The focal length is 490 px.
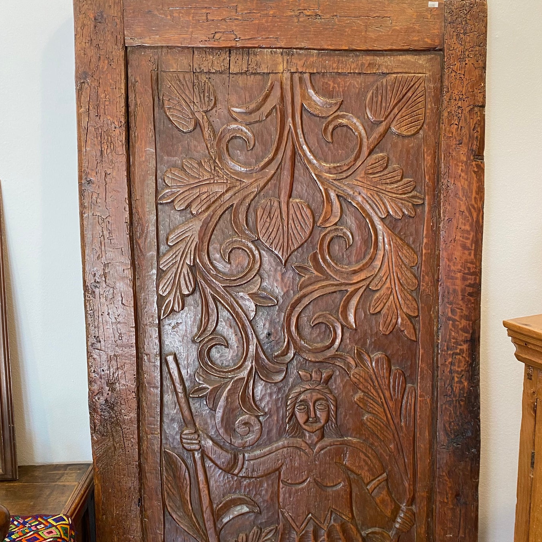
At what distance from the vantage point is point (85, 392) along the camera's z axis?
51.6 inches

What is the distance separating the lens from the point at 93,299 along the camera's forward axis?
1.17 m

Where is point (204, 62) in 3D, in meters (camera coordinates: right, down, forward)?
(-0.16, -0.49, 1.16)

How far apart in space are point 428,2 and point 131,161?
2.62 ft

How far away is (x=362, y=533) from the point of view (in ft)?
4.14

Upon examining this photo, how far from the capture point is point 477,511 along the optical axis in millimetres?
1262

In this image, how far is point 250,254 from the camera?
121 centimetres

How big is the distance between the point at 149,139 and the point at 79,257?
36cm

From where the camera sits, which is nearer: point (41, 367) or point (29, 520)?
point (29, 520)

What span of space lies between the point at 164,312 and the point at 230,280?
0.18m

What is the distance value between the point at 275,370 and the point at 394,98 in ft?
2.39

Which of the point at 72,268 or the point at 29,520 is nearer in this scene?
the point at 29,520

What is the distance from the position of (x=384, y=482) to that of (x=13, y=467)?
945mm

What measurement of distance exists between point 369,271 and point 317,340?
0.22 meters

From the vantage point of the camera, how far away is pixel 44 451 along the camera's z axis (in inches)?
52.2

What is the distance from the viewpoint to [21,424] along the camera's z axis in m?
1.31

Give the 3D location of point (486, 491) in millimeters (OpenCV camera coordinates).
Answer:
(610, 626, 1397)

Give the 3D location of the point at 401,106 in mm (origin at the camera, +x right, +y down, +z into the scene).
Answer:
(317, -399, 1195)

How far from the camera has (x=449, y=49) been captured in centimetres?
117

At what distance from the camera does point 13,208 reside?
1.25m
